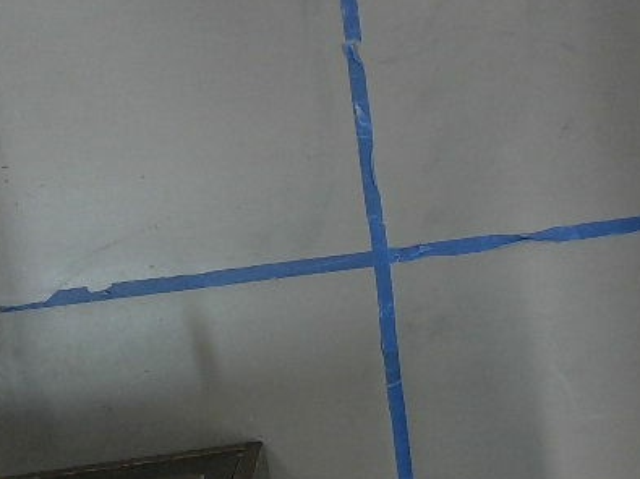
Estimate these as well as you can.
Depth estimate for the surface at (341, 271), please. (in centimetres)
around 48.4 centimeters
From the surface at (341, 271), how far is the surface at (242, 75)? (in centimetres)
around 13.7 centimeters
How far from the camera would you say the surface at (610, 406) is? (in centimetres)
around 48.7 centimeters
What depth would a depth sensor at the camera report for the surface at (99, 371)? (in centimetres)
around 49.3 centimeters
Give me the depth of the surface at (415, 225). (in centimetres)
around 48.0 centimeters
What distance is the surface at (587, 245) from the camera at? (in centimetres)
around 47.9 centimeters
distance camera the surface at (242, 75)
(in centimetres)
around 47.5 centimeters
